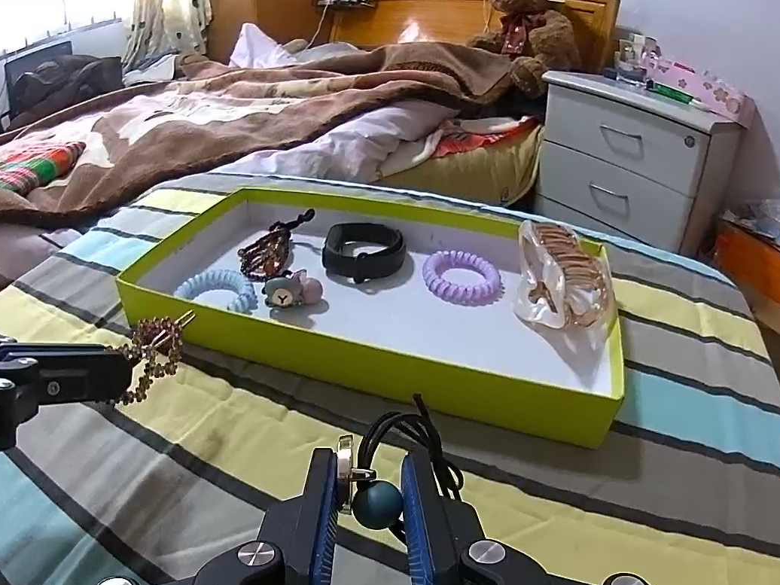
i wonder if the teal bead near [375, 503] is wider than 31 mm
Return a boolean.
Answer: False
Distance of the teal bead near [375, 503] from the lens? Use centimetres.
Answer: 11.1 cm
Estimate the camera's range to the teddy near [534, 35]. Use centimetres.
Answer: 90.3 cm
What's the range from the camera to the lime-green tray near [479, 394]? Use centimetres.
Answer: 19.3 cm
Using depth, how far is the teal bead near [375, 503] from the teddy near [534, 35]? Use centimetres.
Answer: 121.2 cm
